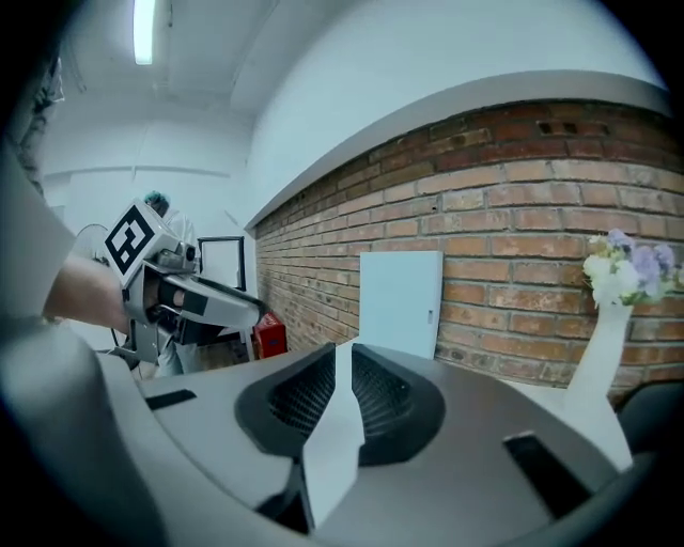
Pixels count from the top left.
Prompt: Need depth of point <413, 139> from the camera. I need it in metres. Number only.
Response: 0.428

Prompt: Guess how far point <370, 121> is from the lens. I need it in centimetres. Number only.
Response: 37.3

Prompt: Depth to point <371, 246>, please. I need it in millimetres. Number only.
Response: 587

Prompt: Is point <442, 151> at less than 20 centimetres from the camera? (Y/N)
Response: N

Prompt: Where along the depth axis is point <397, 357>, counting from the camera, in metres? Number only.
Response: 0.086

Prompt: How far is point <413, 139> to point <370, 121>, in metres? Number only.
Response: 0.161

